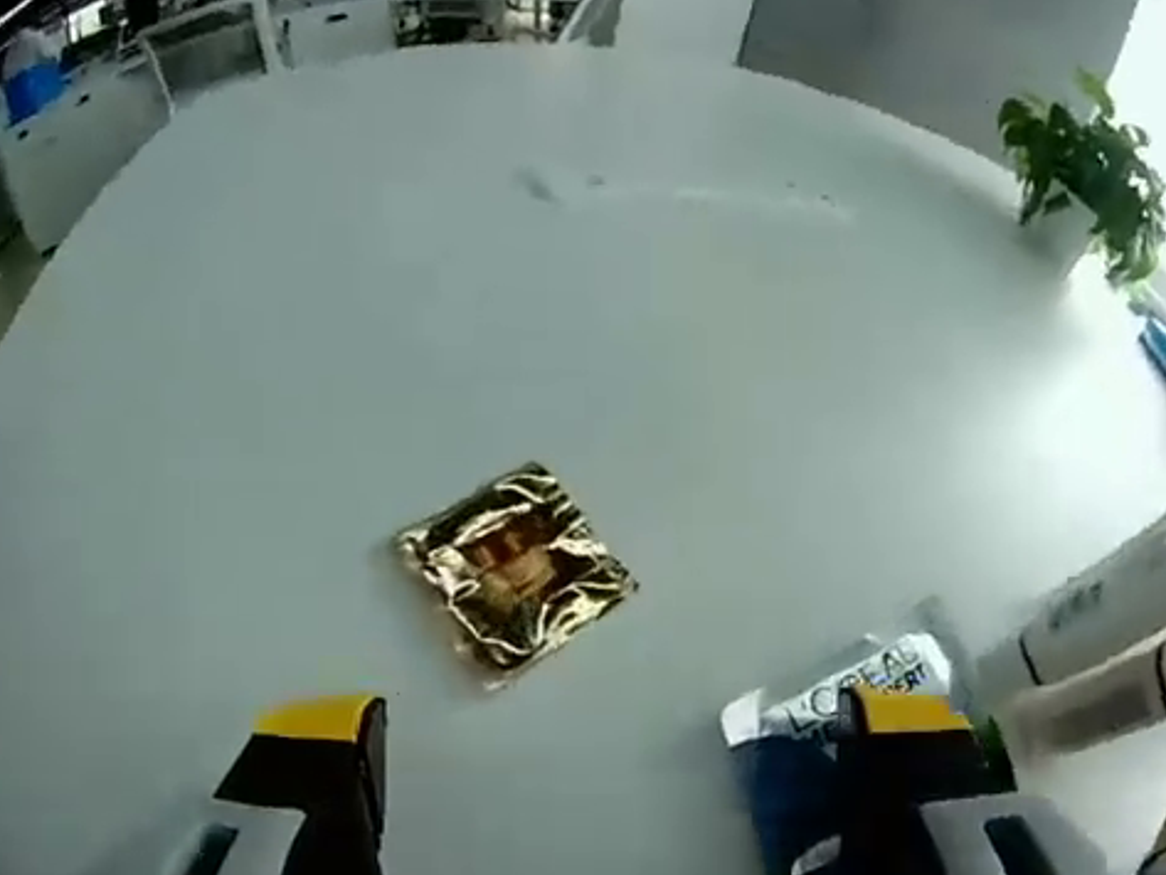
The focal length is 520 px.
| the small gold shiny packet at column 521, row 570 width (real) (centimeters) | 6 |
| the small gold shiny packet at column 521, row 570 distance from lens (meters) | 0.17 |
